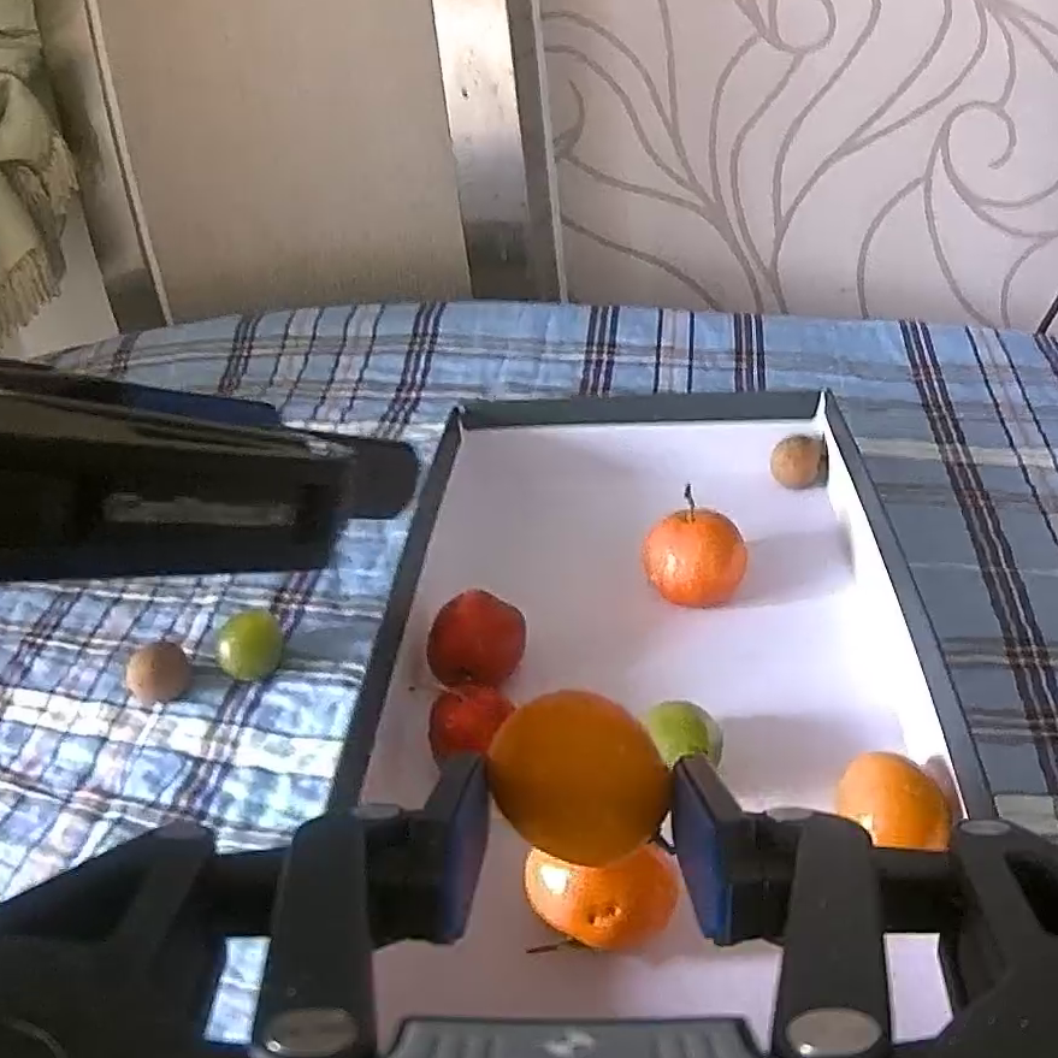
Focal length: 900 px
Prompt: I'd like to know the width of the large orange at (575, 775). Tell me briefly.
Response: I'd estimate 2.5 centimeters.

Prompt: How much distance lies between the brown fruit at (797, 460) and the tray at (816, 667), point to point? Tell me briefly.
Response: approx 11.4 centimeters

Prompt: dist the large orange at (575, 775) to the green fruit at (248, 639)? Tell me briefly.
Response: I'd say 22.2 centimeters.

